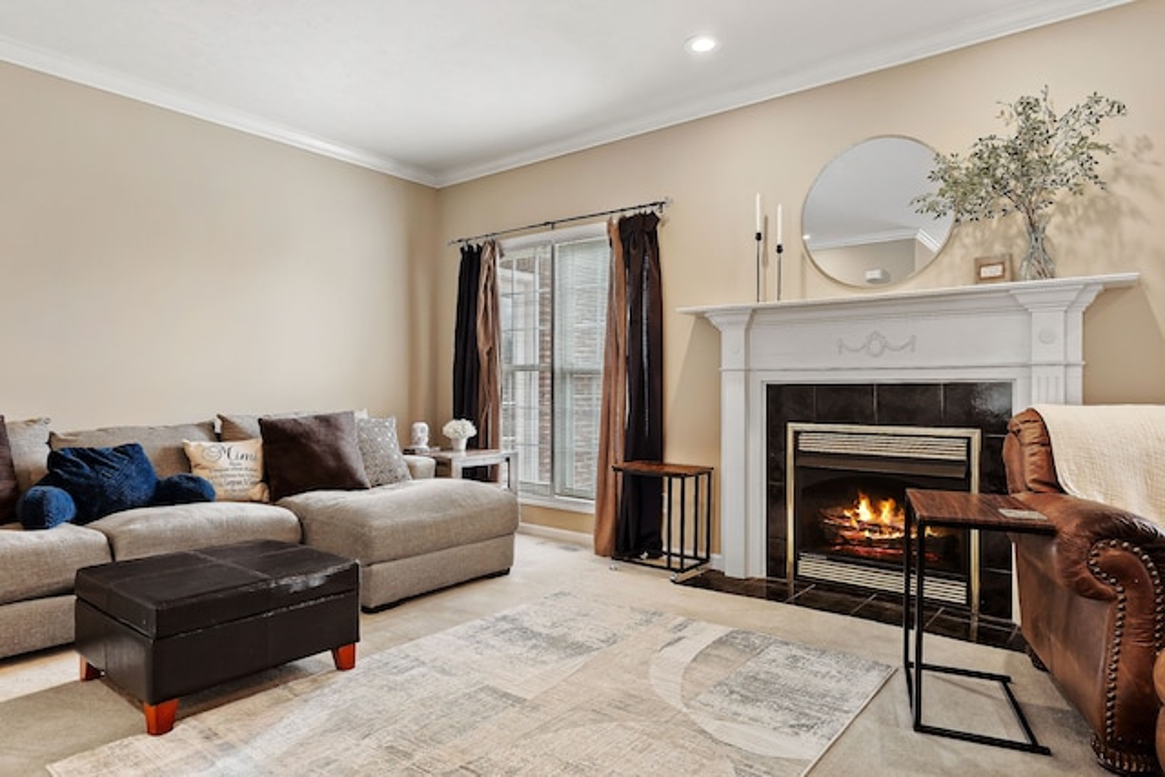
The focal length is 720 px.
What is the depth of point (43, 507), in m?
3.037
